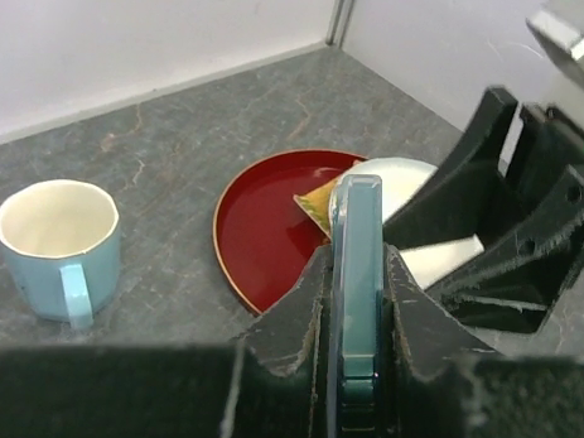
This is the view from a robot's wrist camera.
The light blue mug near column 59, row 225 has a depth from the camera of 41 cm.
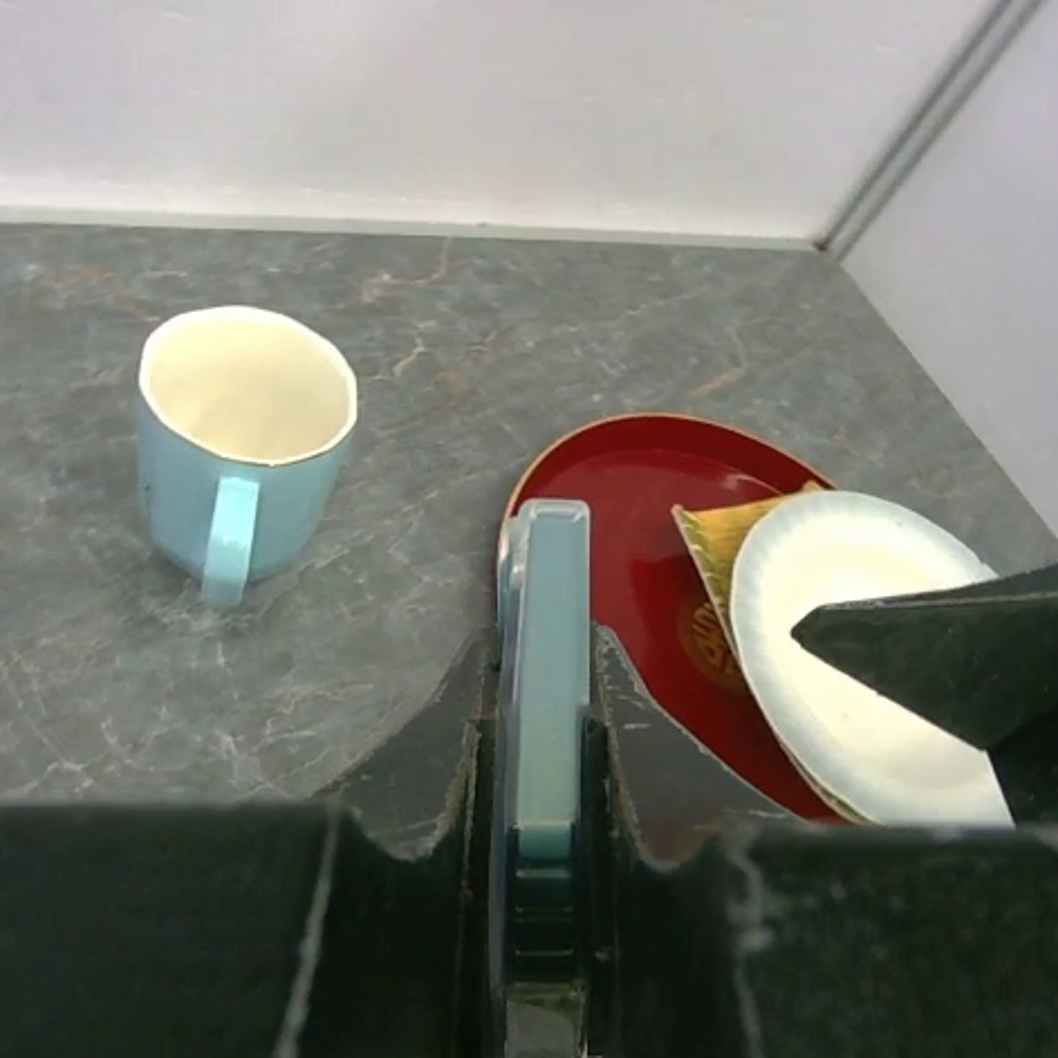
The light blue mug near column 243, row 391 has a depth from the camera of 37 cm.
